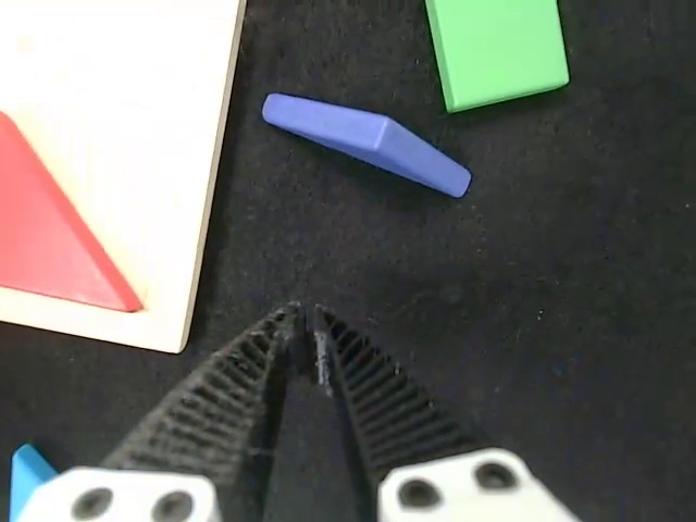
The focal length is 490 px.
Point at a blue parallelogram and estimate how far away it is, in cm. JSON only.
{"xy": [364, 143], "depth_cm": 13.0}
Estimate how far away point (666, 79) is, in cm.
15.9
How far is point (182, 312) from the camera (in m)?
0.152
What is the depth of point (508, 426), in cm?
16.8
